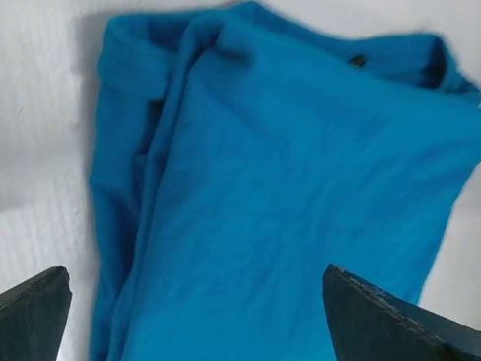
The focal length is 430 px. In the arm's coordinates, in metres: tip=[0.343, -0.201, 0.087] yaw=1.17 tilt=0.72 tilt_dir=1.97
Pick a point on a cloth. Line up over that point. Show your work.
Cloth: at (294, 141)
Going straight down, the gripper lands at: (129, 223)
Gap right in the image ≈ 0.085 m
Gap up in the image ≈ 0.032 m
Image right, in the arm's axes = (cos(yaw), sin(yaw)) = (cos(1.17), sin(1.17)) = (0.390, 0.921)
Image up, in the arm's axes = (-sin(yaw), cos(yaw)) = (-0.921, 0.390)
Move = gap right * image right + gap up * image up = 0.085 * (0.390, 0.921) + 0.032 * (-0.921, 0.390) = (0.004, 0.091) m
New position = tip + move = (0.343, -0.201) + (0.004, 0.091) = (0.347, -0.110) m
Length of the move = sqrt(0.004^2 + 0.091^2) = 0.091 m
Lined up already (within 0.02 m)? 0.091 >= 0.02, so no
